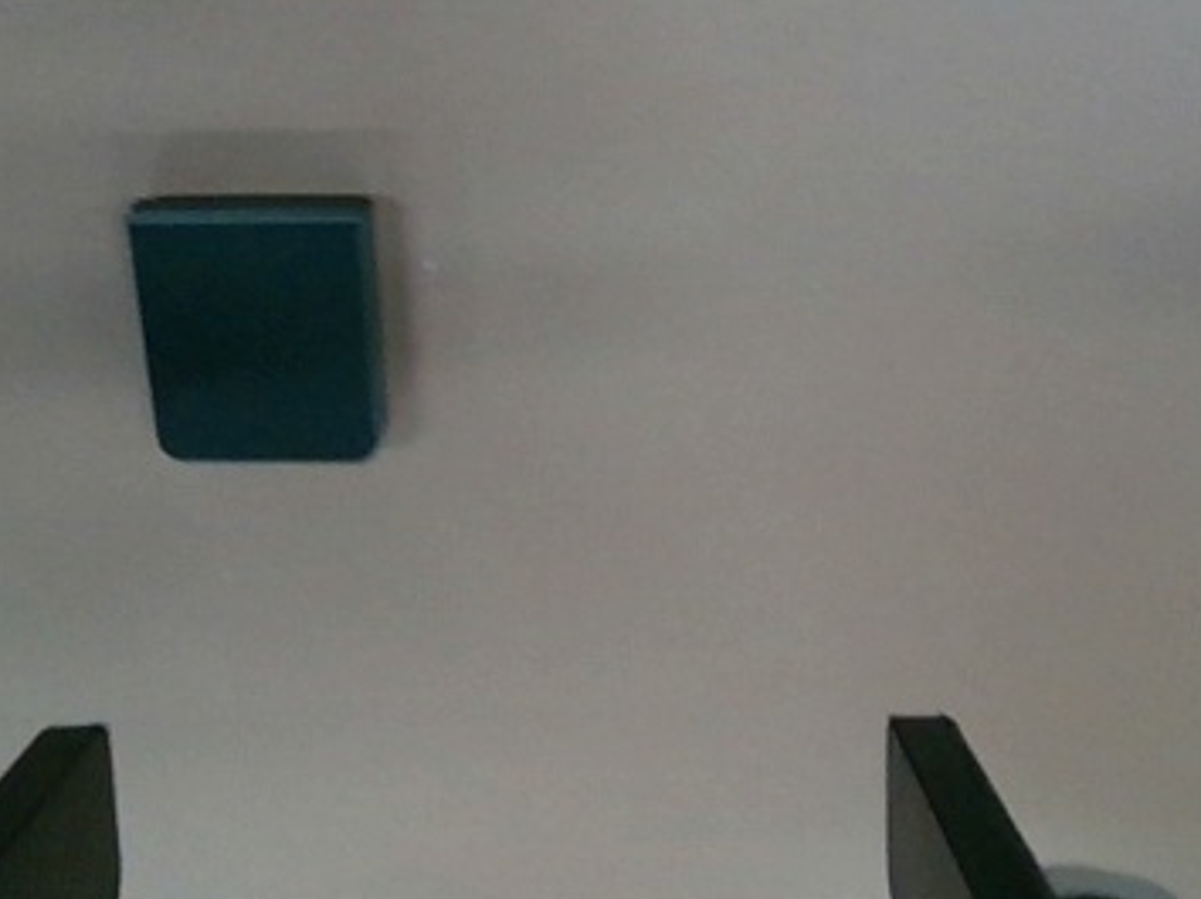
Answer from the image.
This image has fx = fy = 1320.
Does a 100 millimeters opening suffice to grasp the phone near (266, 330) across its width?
Yep
